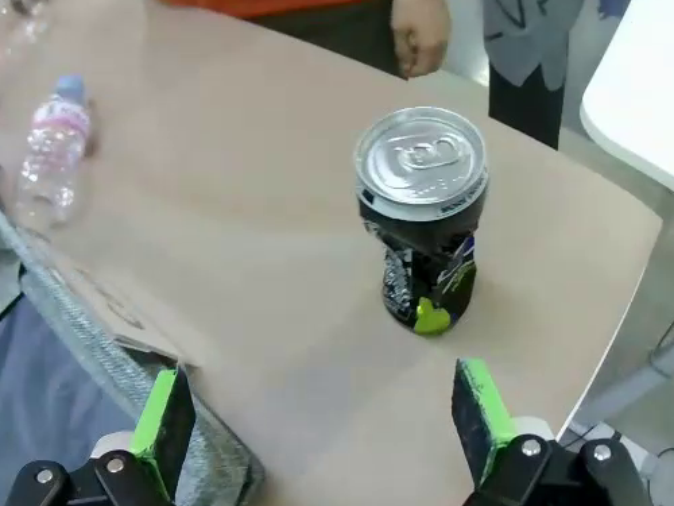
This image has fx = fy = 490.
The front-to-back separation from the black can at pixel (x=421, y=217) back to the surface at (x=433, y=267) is 4.4 cm.
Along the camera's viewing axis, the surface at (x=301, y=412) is 27.4 cm out.
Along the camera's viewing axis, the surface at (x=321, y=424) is 27.0 cm out.
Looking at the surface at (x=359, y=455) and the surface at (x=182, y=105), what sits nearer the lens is the surface at (x=359, y=455).
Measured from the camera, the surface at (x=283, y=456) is 26.1 cm away.
